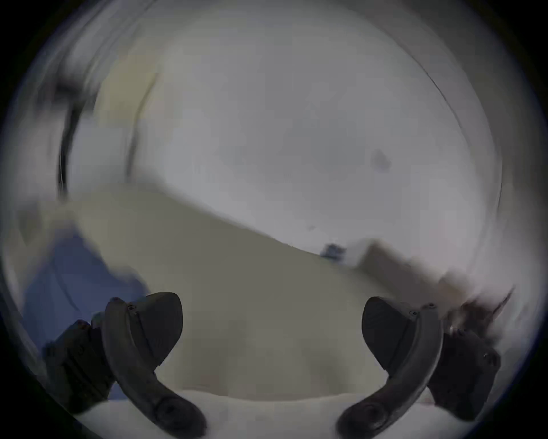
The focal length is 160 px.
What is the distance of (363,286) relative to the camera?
848 mm

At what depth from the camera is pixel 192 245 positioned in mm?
777

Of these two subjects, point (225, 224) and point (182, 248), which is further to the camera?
point (225, 224)

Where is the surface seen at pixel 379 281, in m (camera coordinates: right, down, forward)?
(0.749, 0.437, 0.950)

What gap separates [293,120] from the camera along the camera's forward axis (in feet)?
3.372

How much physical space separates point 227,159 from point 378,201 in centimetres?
126.8

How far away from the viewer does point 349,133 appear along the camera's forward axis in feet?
3.476

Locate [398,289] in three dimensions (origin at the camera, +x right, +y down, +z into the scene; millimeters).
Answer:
(840, 468, 819)

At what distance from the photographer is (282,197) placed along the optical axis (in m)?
1.174

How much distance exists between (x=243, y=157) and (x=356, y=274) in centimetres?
115.8

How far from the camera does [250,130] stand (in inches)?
40.61

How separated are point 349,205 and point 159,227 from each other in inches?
52.86

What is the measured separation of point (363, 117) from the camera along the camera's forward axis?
1022 mm

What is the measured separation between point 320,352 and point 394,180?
1436 mm

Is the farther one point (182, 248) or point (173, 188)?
point (173, 188)

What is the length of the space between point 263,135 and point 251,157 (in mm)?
182

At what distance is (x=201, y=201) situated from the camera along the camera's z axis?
3.739 feet

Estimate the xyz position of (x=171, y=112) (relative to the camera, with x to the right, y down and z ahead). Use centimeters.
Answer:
(-81.9, -85.5, 92.4)

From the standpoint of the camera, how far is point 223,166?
1.084 meters

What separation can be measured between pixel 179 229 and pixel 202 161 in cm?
51.8
